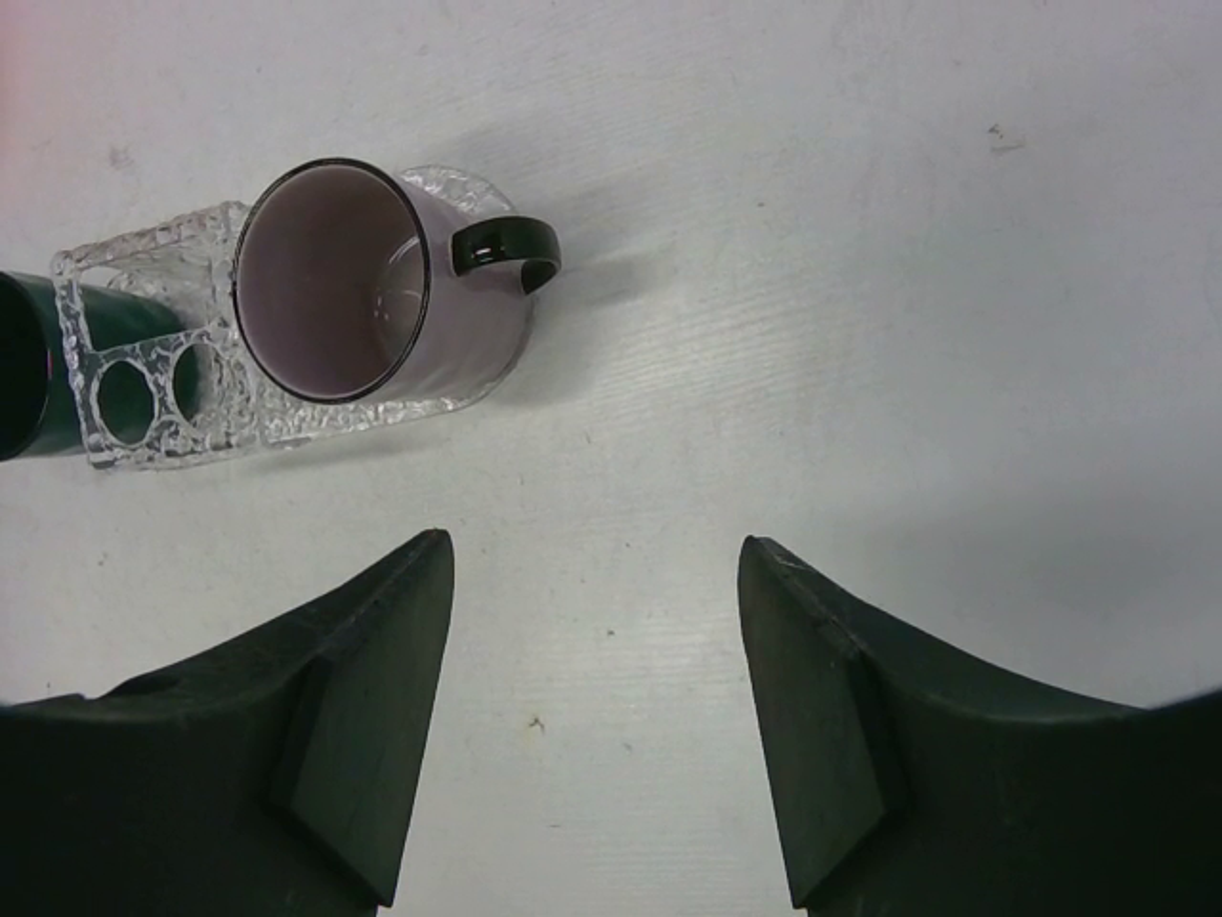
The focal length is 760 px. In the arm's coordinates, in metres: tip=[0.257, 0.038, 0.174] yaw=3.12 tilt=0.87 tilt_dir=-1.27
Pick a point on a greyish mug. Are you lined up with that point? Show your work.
Greyish mug: at (371, 291)
Spot straight below the gripper: (743, 479)
Gap right in the picture ≈ -0.169 m
Gap up in the picture ≈ 0.082 m
Picture right, in the arm's axes = (cos(yaw), sin(yaw)) = (cos(3.12), sin(3.12)) = (-1.000, 0.022)
Picture up, in the arm's axes = (-sin(yaw), cos(yaw)) = (-0.022, -1.000)
Move = gap right × picture right + gap up × picture up = -0.169 × (-1.000, 0.022) + 0.082 × (-0.022, -1.000) = (0.167, -0.086) m
Target = tip + move = (0.257, 0.038) + (0.167, -0.086) = (0.424, -0.048) m
Distance to move = √(0.167² + (-0.086)²) = 0.188 m
Lined up (within 0.02 m)? 0.188 ≥ 0.02, so no
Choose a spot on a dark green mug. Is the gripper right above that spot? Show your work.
Dark green mug: at (41, 425)
Spot straight below the gripper: (743, 479)
Gap right in the picture ≈ -0.295 m
Gap up in the picture ≈ 0.021 m
Picture right, in the arm's axes = (cos(yaw), sin(yaw)) = (cos(3.12), sin(3.12)) = (-1.000, 0.022)
Picture up, in the arm's axes = (-sin(yaw), cos(yaw)) = (-0.022, -1.000)
Move = gap right × picture right + gap up × picture up = -0.295 × (-1.000, 0.022) + 0.021 × (-0.022, -1.000) = (0.295, -0.027) m
Target = tip + move = (0.257, 0.038) + (0.295, -0.027) = (0.552, 0.011) m
Distance to move = √(0.295² + (-0.027)²) = 0.296 m
Lined up (within 0.02 m)? 0.296 ≥ 0.02, so no
